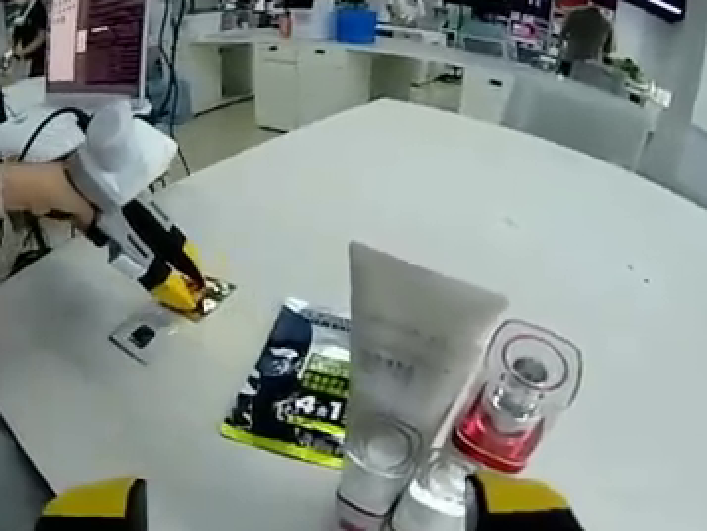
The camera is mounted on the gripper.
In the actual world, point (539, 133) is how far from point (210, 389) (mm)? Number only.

1130

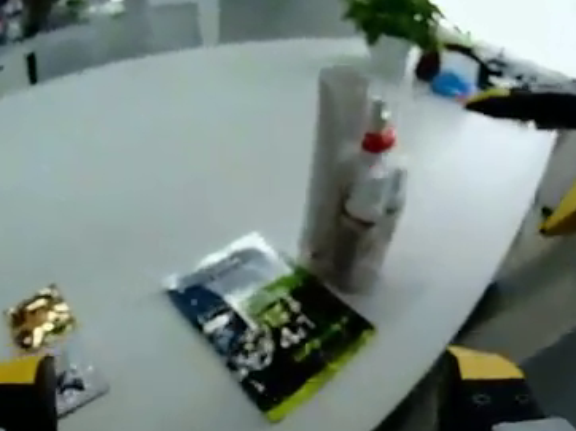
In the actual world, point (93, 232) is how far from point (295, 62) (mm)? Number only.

872

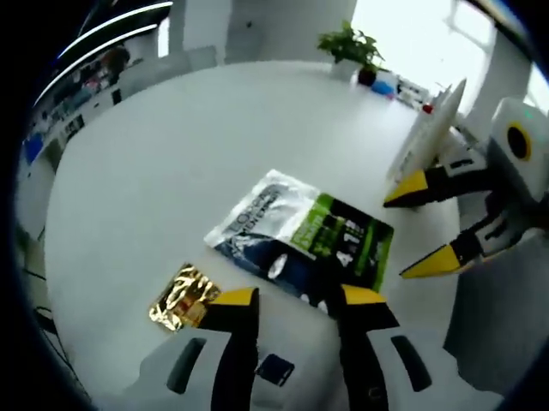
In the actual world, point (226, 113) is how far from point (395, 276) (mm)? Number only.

377

